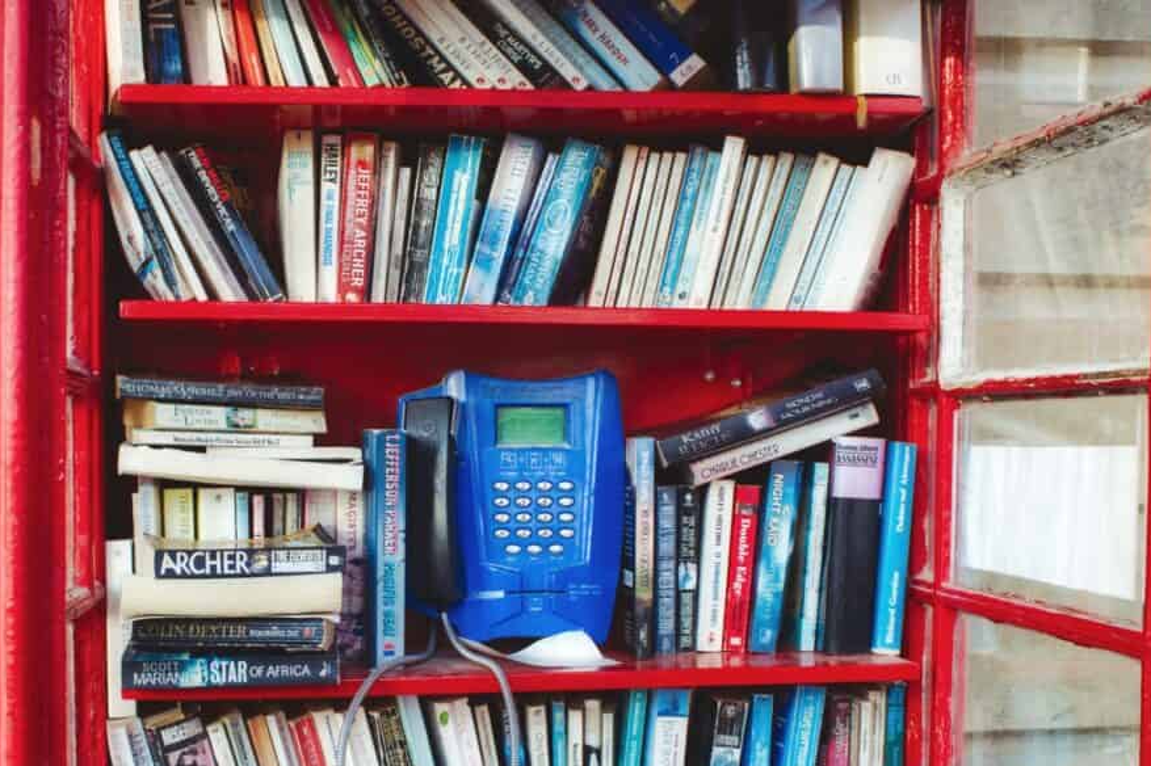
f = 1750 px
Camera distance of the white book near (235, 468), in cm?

156.4 cm

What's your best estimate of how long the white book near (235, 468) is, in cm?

21.7 cm

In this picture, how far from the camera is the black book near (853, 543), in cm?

168.6 cm

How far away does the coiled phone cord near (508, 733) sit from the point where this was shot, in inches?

64.3 in

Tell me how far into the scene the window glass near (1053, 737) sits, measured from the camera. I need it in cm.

151.3 cm

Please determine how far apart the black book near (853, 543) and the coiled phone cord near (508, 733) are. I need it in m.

0.377 m

